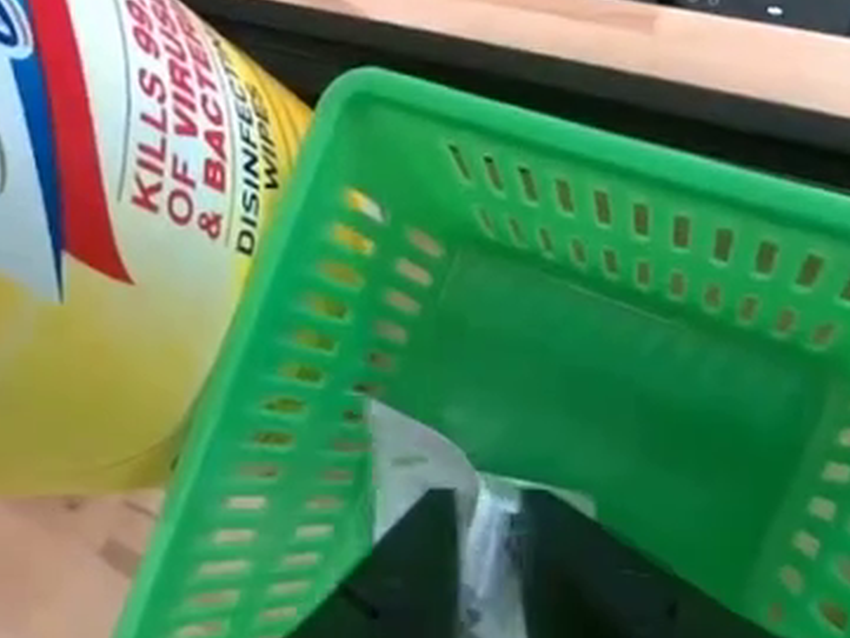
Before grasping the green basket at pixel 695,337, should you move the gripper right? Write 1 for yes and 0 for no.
1
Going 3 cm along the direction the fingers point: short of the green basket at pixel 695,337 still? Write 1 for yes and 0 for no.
1
